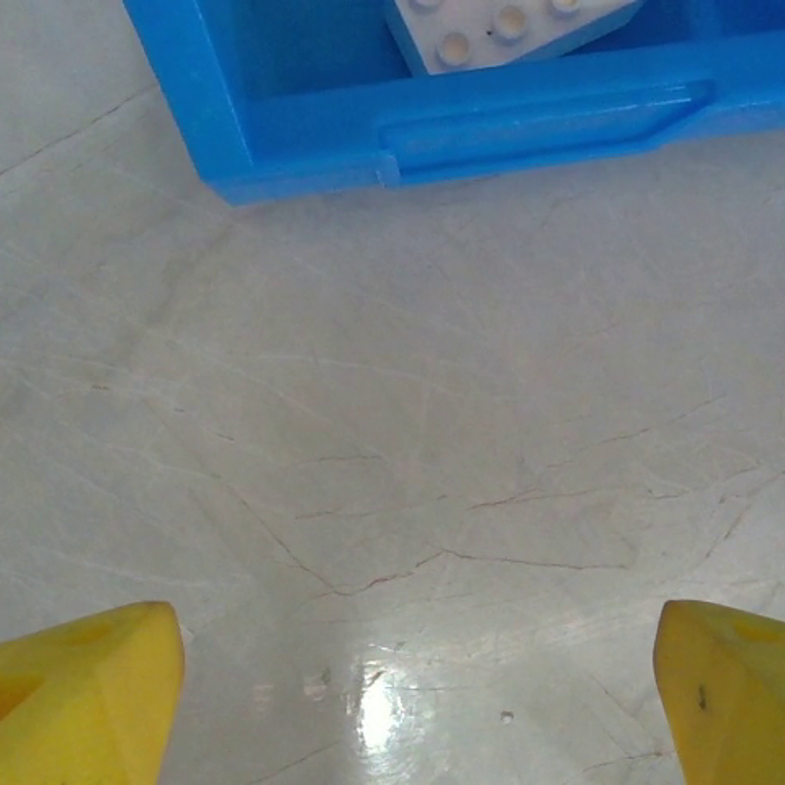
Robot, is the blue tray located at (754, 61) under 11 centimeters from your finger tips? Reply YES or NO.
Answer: NO
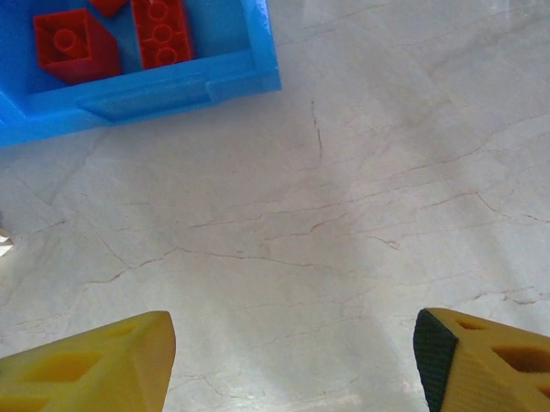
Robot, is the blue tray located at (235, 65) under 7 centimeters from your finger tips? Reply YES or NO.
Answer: NO
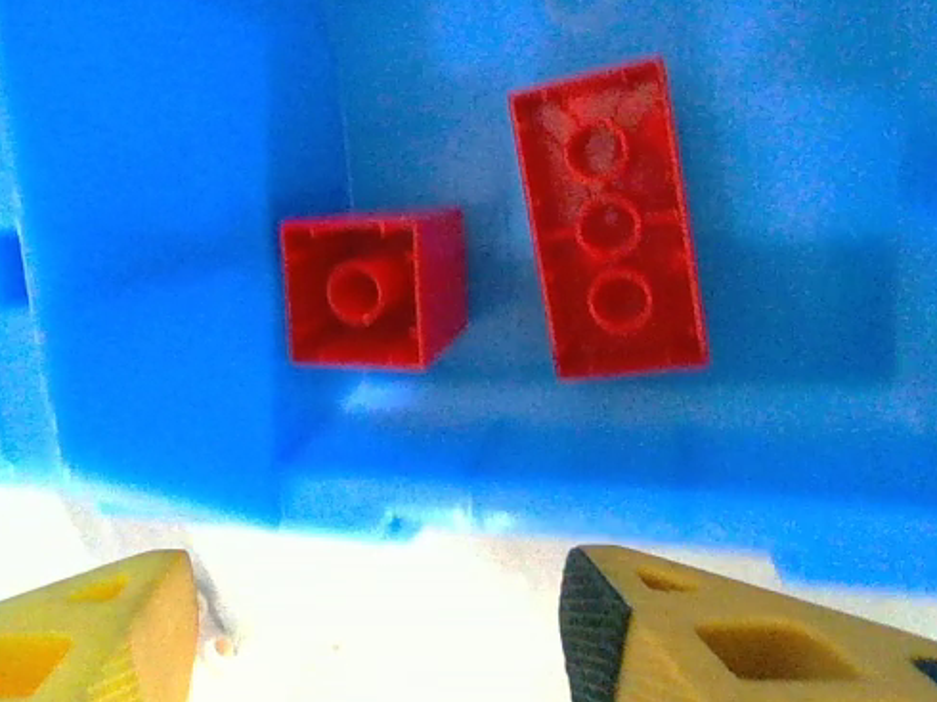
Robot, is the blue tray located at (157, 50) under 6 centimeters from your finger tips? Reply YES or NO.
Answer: NO
